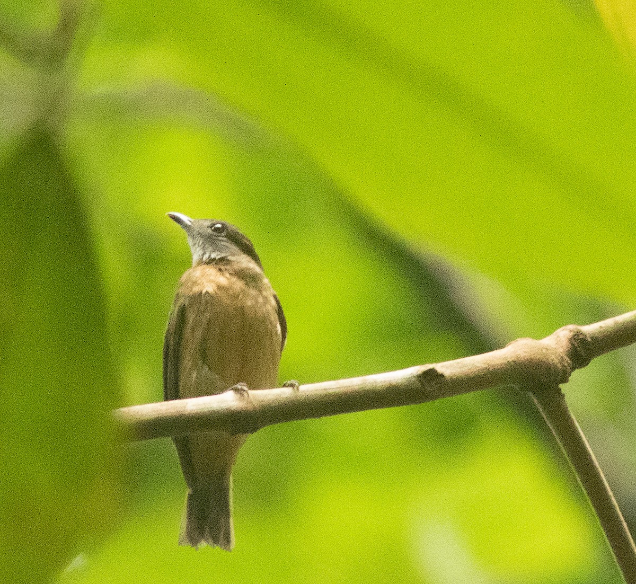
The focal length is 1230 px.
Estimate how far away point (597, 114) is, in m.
0.23
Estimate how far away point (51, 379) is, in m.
0.23
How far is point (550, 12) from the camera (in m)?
0.23
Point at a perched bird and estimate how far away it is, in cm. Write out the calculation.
Position in the image: (217, 360)
Endpoints: (206, 543), (227, 225)
Span in the image = √((227 - 206)² + (543 - 225)²) = 319 px
Real span ≈ 13.5 cm
Depth = focal length × real span / span in the image = 1230 × 13.5 / 319 = 52.1 cm
